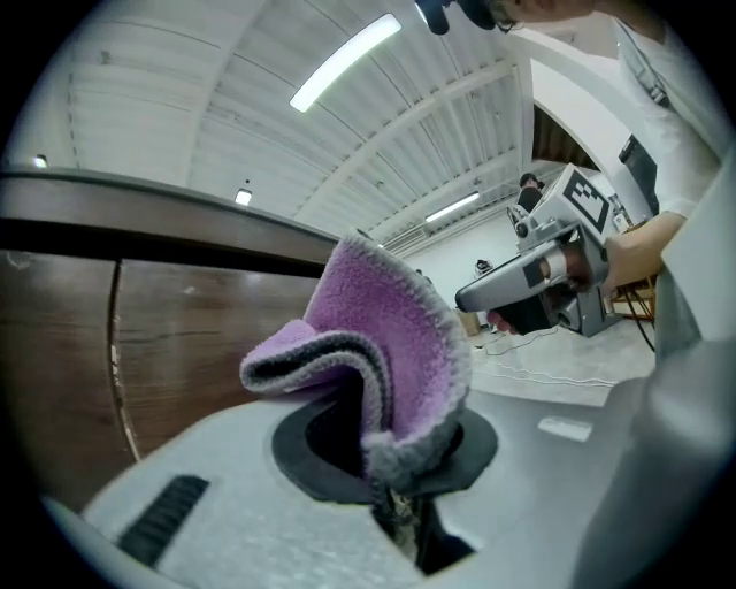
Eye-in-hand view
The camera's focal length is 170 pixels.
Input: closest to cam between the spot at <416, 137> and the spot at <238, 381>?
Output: the spot at <238, 381>
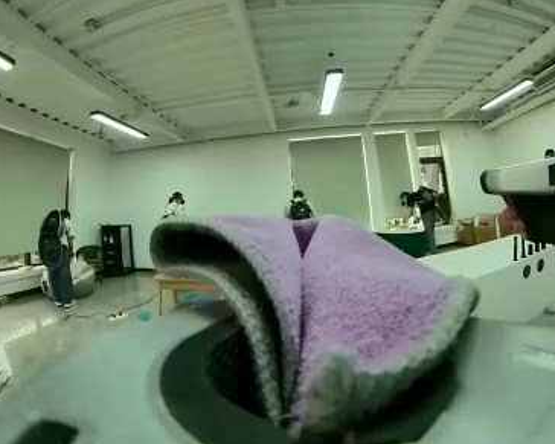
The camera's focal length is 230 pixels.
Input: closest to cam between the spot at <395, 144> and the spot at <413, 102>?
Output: the spot at <413, 102>
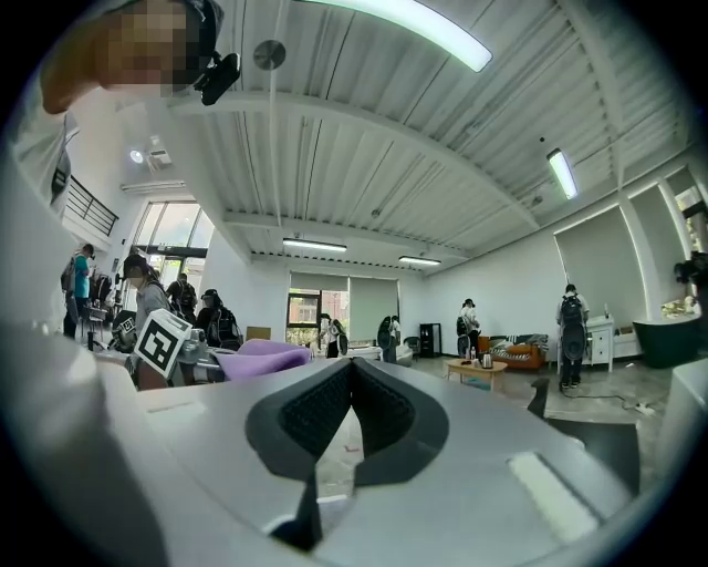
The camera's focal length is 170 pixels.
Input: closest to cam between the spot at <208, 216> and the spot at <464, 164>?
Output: the spot at <464, 164>
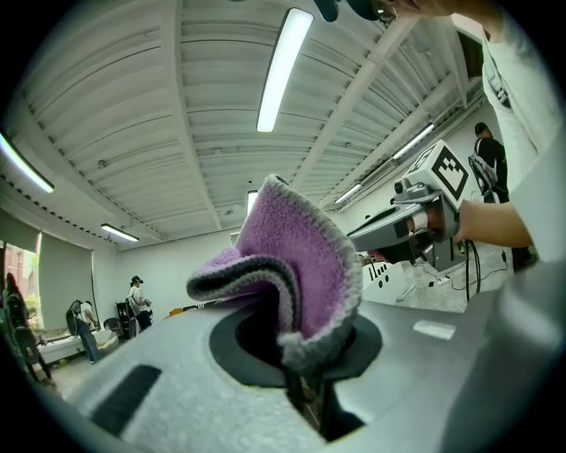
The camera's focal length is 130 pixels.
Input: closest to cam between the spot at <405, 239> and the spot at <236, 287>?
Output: the spot at <236, 287>
